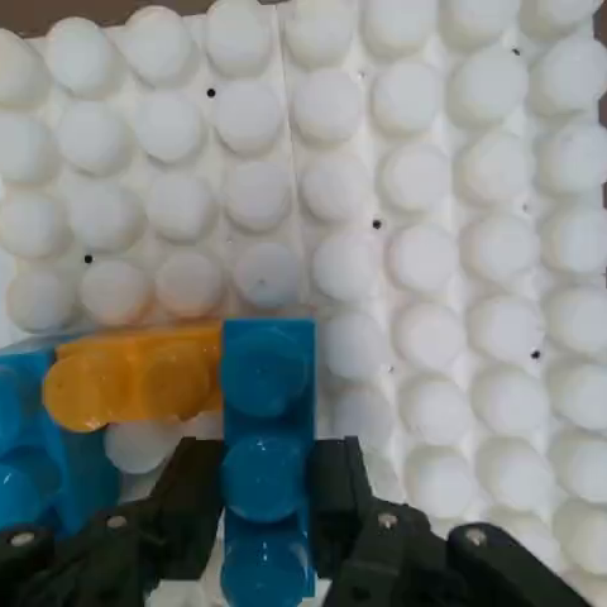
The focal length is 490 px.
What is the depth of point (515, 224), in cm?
18.9
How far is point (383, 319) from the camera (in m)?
0.206
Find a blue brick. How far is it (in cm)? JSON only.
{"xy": [266, 462], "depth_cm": 12.8}
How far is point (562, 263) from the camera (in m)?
0.192
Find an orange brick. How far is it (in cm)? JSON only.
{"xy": [134, 374], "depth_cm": 16.7}
